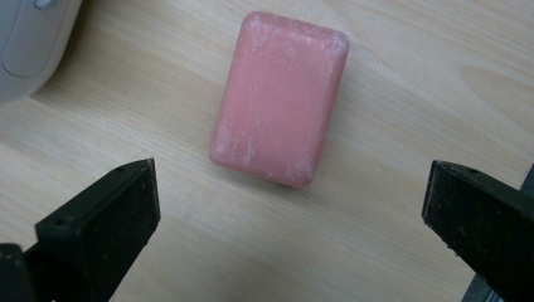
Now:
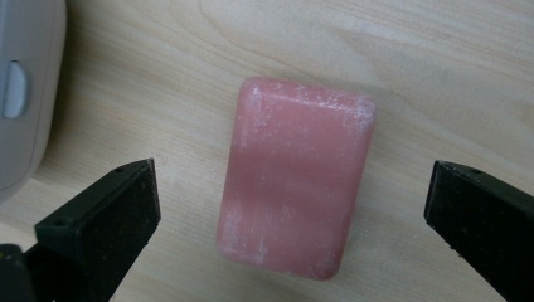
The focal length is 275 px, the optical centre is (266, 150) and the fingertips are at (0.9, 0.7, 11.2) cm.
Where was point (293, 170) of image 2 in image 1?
[281, 84]
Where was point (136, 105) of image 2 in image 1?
[148, 41]
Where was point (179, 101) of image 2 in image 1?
[186, 41]
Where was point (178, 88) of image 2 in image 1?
[186, 30]
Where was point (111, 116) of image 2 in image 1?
[123, 49]
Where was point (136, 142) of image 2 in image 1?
[144, 74]
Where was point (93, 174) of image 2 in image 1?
[100, 100]
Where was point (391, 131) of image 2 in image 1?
[361, 78]
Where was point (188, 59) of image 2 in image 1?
[196, 6]
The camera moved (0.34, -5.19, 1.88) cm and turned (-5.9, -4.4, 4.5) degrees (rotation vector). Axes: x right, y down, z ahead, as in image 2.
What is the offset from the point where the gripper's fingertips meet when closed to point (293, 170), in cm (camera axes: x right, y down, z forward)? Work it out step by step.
In image 1: (281, 84)
Lens distortion: small
Without the rotation = (281, 84) rotated by (5.9, 4.4, -4.5) degrees = (297, 51)
Disparity in y = 51 − 170 = -119 px
Pixels from centre = 51 − 150 = -99 px
Depth = (focal length × move down − pixels from centre × move ahead) ÷ disparity = (275 × (-5.19) − (-99) × 1.88) ÷ (-119) = (-1427.25 − (-186.12)) ÷ (-119) = -1241.13 ÷ (-119) = 10.4 cm
Right of the camera = (x − centre x) × depth ÷ focal length = (293 − 266) × 10.4 ÷ 275 = 1.0 cm
Down from the camera = (y − centre y) × depth ÷ focal length = (170 − 150) × 10.4 ÷ 275 = 0.8 cm
Offset = (right, down, depth) − fingertips = (1.0, 0.8, 10.4) − (0.9, 0.7, 11.2) = (0.1, 0.1, -0.8) cm
Between the fingers? yes
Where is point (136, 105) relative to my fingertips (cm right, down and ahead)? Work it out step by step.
In image 1: (148, 41)
Lens distortion: small
Without the rotation = (148, 41) rotated by (5.9, 4.4, -4.5) degrees = (158, 20)
Disparity in y = 20 − 105 = -85 px
Pixels from centre = 20 − 150 = -130 px
Depth = (focal length × move down − pixels from centre × move ahead) ÷ disparity = (275 × (-5.19) − (-130) × 1.88) ÷ (-85) = (-1427.25 − (-244.4)) ÷ (-85) = -1182.85 ÷ (-85) = 13.9 cm
Right of the camera = (x − centre x) × depth ÷ focal length = (136 − 266) × 13.9 ÷ 275 = -6.6 cm
Down from the camera = (y − centre y) × depth ÷ focal length = (105 − 150) × 13.9 ÷ 275 = -2.3 cm
Offset = (right, down, depth) − fingertips = (-6.6, -2.3, 13.9) − (0.9, 0.7, 11.2) = (-7.5, -3.0, 2.7) cm
Between the fingers? no
